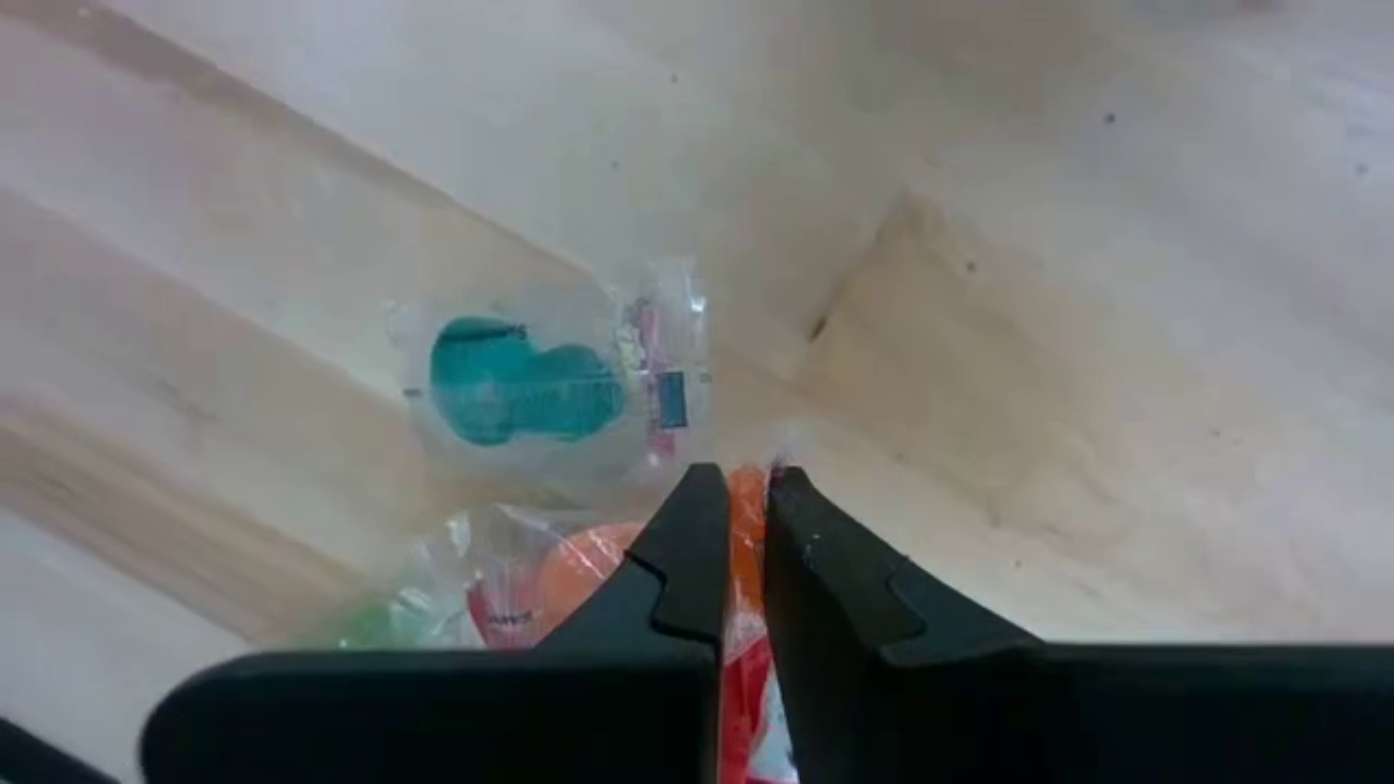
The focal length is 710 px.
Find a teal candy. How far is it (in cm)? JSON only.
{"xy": [526, 380], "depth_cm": 14.7}
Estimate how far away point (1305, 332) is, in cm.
12.6
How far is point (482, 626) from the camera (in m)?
0.157
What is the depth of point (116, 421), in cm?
16.7
